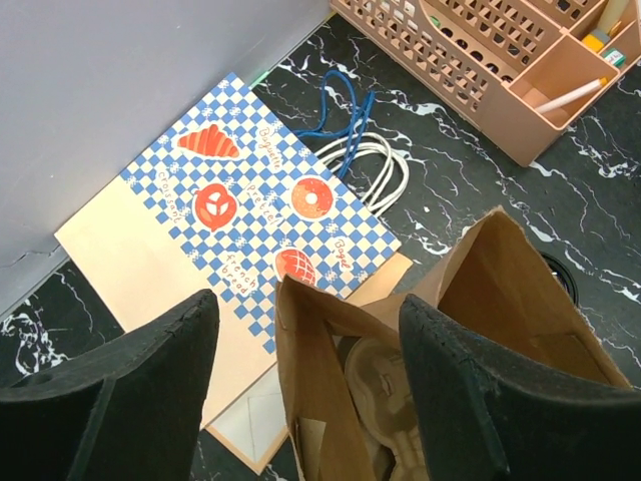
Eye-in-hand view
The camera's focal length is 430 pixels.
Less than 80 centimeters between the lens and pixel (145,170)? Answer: Yes
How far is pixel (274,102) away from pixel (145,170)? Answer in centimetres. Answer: 17.3 centimeters
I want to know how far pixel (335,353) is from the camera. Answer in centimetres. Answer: 41.2 centimeters
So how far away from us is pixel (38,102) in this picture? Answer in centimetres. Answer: 36.8 centimeters
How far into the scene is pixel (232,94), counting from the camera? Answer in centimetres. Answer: 50.2 centimeters
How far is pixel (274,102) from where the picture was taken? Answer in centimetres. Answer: 52.7 centimeters
